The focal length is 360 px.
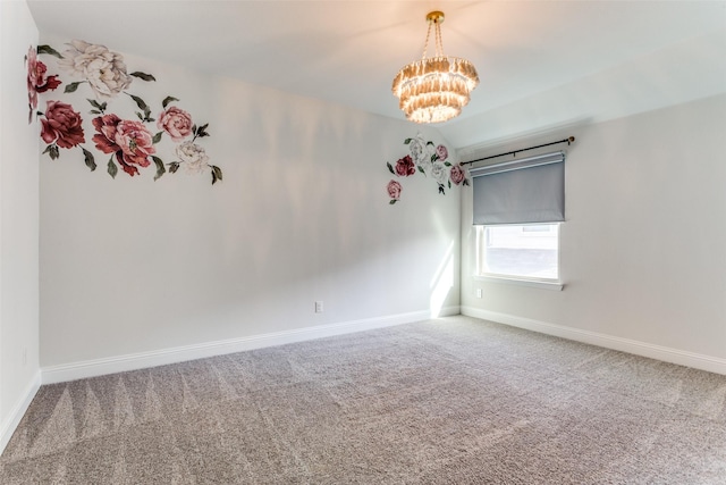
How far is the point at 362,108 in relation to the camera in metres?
4.04

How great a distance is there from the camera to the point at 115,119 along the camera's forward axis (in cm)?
284

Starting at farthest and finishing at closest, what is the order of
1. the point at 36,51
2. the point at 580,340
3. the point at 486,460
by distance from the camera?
the point at 580,340, the point at 36,51, the point at 486,460

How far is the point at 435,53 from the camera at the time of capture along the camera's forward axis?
9.38 ft

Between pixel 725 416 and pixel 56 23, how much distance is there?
16.6 feet

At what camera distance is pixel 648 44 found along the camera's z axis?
8.72 feet

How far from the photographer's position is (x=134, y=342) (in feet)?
9.55

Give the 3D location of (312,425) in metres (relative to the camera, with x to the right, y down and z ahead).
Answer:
(-0.29, 1.07, 2.08)

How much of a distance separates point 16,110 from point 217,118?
141 cm

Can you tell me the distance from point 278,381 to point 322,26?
8.50ft

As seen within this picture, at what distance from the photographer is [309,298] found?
3.75 metres

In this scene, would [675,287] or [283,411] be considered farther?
[675,287]

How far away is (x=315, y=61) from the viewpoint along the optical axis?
118 inches

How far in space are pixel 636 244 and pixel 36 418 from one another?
477 centimetres

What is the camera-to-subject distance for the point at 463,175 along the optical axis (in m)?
4.93

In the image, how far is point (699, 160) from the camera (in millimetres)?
2961

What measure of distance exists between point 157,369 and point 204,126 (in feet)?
6.94

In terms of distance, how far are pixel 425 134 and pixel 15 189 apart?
3.98m

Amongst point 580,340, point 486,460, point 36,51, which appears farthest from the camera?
point 580,340

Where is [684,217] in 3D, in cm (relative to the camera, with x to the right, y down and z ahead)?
(274, -21, 303)

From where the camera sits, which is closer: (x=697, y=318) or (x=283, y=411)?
(x=283, y=411)

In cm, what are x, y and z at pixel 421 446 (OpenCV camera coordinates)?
(31, 107, 187)

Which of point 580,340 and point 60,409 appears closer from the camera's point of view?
point 60,409
